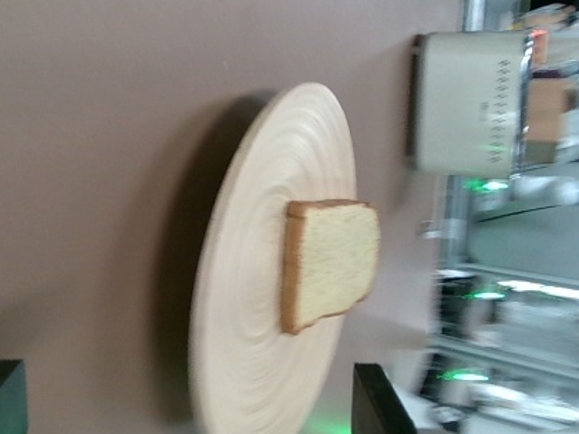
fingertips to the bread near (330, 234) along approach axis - 0.312 meters
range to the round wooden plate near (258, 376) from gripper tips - 0.298 meters
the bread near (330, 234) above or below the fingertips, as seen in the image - above
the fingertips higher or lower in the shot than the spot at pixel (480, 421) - higher
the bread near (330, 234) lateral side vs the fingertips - right
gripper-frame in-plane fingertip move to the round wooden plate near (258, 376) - 0.035 meters right, then 0.130 meters down
